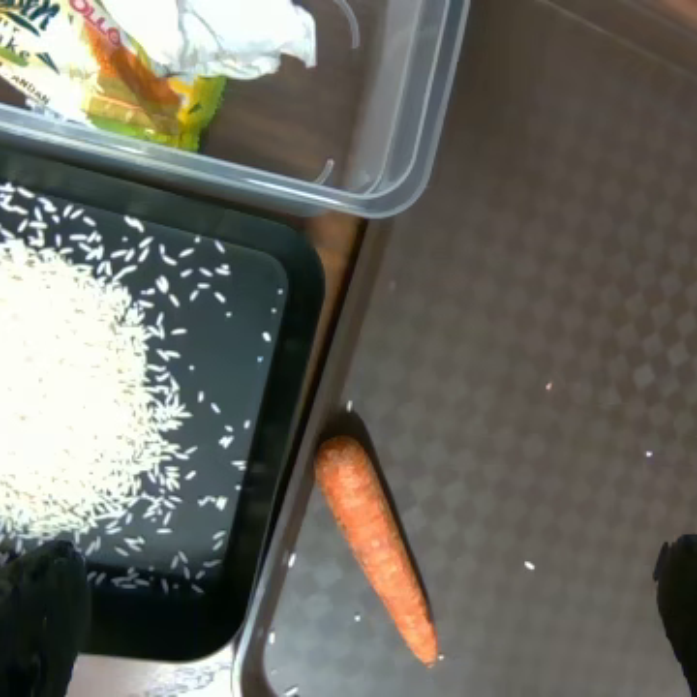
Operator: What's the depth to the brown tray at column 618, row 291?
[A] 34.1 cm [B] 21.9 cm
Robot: A
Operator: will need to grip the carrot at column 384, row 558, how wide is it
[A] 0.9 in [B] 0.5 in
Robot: A
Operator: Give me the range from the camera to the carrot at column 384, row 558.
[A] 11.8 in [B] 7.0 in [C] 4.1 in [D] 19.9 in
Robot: A
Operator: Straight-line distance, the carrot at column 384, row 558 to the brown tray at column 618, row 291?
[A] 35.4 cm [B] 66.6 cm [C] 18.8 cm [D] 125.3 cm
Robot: C
